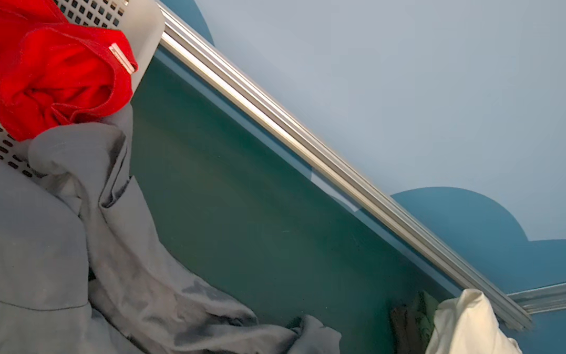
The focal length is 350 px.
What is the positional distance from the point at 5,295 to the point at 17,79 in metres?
0.17

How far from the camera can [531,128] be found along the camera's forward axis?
24.03 inches

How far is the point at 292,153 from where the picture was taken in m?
0.64

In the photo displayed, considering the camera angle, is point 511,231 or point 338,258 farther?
point 511,231

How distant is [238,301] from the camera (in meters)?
0.44

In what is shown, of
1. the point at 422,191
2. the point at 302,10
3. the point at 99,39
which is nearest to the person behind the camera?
the point at 99,39

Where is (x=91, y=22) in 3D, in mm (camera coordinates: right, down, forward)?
(-245, -187, 417)

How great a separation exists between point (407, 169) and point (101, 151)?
54.8cm

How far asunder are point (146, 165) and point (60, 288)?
0.21 m

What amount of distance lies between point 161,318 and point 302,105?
389 mm

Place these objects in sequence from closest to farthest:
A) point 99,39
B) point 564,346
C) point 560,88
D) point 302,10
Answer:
point 99,39 → point 302,10 → point 560,88 → point 564,346

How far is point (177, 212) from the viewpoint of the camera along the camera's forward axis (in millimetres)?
437

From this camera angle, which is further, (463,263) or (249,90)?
(463,263)

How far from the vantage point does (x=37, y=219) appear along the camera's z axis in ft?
0.74

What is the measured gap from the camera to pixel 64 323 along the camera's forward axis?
253 mm

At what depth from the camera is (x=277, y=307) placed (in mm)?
494

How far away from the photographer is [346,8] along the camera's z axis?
0.51 meters

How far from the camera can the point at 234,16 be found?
0.51m

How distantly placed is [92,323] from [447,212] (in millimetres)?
662

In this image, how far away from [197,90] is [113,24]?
16.3 cm

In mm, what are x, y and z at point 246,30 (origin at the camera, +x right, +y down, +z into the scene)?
(-59, -197, 527)

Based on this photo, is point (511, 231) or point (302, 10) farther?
point (511, 231)

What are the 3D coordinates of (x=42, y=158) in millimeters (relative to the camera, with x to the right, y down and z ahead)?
(-191, -15, 246)
